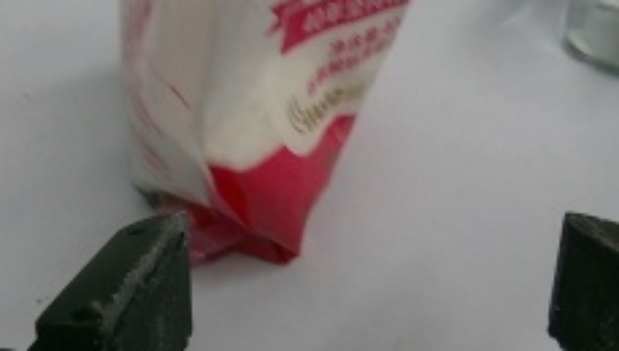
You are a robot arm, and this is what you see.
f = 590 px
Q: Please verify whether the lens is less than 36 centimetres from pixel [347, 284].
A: yes
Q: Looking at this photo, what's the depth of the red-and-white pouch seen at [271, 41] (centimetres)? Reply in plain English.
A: Close to 13.4 centimetres.
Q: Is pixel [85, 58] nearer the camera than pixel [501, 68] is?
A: yes
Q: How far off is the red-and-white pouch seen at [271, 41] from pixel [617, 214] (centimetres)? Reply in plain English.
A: About 16.4 centimetres apart.
